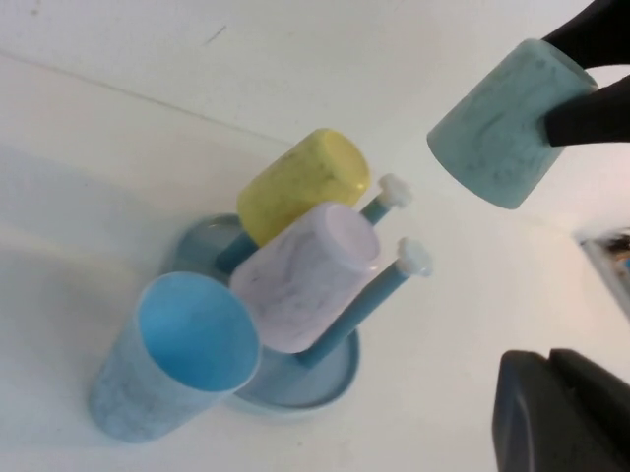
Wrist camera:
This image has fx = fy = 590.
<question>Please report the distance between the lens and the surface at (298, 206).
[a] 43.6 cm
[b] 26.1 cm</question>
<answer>[a]</answer>
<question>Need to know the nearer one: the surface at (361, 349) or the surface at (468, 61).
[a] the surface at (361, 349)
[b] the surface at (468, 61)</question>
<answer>[a]</answer>
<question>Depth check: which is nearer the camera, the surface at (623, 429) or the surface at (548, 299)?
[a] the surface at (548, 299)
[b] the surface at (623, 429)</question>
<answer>[b]</answer>
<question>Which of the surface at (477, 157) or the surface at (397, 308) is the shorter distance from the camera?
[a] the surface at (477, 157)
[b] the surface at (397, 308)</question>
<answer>[a]</answer>
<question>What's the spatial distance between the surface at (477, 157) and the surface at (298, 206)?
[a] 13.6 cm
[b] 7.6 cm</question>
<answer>[a]</answer>
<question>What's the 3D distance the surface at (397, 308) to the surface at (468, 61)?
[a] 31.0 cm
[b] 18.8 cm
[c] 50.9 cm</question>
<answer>[a]</answer>
